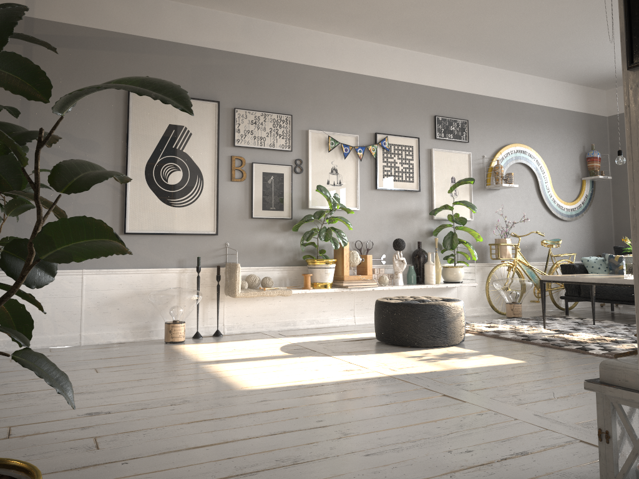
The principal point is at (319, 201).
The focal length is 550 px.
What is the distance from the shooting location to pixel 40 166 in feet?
14.4

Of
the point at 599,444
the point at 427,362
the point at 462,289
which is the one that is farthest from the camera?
the point at 462,289

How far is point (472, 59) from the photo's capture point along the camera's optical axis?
6539mm

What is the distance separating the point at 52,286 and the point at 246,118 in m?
2.21

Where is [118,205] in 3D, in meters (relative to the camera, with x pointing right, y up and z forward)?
(-1.69, -0.03, 4.63)

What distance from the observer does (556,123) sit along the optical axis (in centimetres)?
729

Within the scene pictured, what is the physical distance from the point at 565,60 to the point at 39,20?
563cm

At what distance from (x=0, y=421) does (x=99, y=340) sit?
2120 millimetres

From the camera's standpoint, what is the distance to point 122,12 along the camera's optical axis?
4783mm

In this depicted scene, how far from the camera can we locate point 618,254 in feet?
21.0

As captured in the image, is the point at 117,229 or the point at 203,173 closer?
the point at 117,229

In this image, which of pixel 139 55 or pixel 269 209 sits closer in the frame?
pixel 139 55

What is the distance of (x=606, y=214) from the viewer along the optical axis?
7.60 metres

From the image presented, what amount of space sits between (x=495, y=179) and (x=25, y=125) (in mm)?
4935

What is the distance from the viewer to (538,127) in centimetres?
712

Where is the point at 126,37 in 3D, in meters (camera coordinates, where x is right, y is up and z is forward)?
(-1.67, 1.43, 4.78)

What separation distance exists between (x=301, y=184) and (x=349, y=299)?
1264 mm

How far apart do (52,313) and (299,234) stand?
2254 millimetres

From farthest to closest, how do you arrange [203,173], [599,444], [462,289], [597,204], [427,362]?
1. [597,204]
2. [462,289]
3. [203,173]
4. [427,362]
5. [599,444]

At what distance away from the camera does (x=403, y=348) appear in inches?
165

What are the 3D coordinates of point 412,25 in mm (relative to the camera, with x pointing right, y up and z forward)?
(931, 1775, 5547)

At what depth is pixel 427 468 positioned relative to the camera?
1851 mm

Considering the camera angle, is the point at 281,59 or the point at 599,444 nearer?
the point at 599,444
